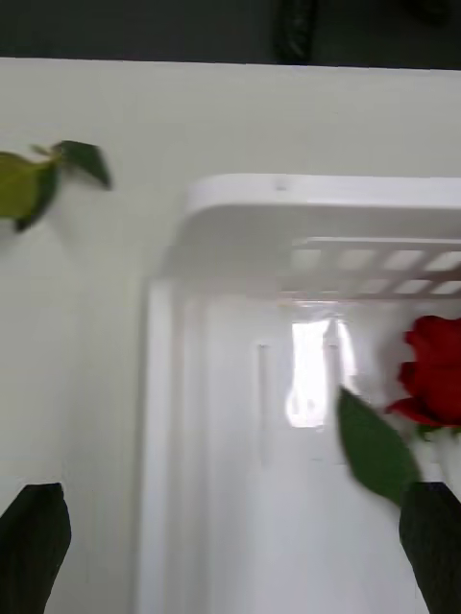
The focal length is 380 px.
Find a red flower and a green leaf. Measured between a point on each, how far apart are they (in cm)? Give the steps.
Red flower: at (437, 369), depth ≈ 21.5 cm
Green leaf: at (376, 449), depth ≈ 22.3 cm
Offset across the image ≈ 5.8 cm
Depth offset = 22.3 − 21.5 = 0.8 cm
Straight-line distance = √(offset across the image² + depth offset²) = √(5.8² + 0.8²) = 5.9 cm
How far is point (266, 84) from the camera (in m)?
0.305
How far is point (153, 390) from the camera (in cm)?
21.2
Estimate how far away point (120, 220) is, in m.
0.275
